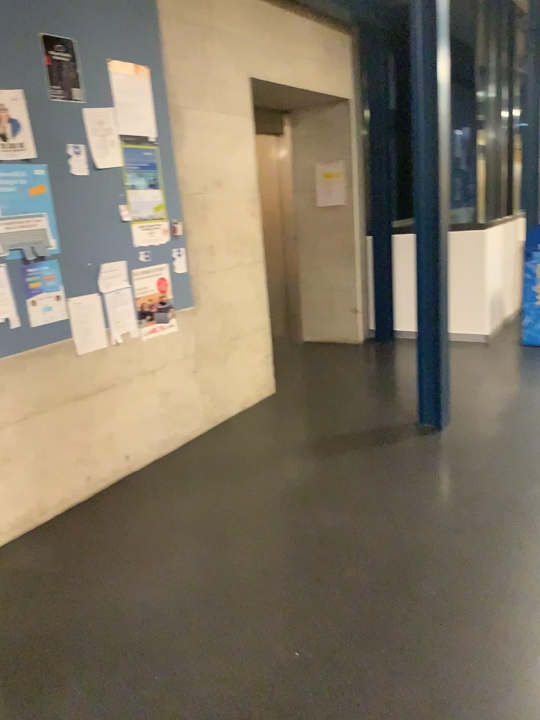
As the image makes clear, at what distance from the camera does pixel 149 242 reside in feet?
11.3

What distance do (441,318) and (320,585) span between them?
1.84 metres

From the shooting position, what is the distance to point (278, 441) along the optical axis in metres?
3.75

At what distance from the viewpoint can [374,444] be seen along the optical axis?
142 inches

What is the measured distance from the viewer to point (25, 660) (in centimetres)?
204

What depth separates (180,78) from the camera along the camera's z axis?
3.53m

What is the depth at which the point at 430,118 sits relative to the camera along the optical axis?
3344 millimetres

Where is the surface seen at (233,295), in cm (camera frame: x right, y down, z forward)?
(-25, -40, 417)

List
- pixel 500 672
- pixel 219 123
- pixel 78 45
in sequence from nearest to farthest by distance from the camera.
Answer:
pixel 500 672 → pixel 78 45 → pixel 219 123

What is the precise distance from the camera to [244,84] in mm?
4066

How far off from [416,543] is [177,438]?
1718 mm

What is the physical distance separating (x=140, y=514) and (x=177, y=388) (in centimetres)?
96

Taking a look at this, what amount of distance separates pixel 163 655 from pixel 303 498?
1178 millimetres

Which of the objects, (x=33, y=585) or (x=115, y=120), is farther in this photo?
(x=115, y=120)

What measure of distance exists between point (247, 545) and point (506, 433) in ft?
6.08

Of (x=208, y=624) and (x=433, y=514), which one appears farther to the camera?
(x=433, y=514)

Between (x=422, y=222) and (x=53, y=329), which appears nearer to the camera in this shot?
(x=53, y=329)

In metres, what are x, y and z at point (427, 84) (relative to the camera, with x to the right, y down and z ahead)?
(0.88, -1.49, 3.33)

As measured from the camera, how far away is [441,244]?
11.3 ft

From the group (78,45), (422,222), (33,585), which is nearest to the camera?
(33,585)

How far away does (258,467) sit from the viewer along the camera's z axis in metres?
3.41

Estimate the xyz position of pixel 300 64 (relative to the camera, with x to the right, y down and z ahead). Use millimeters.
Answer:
(250, -2236, 4660)

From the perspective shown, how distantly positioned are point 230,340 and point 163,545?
1786mm
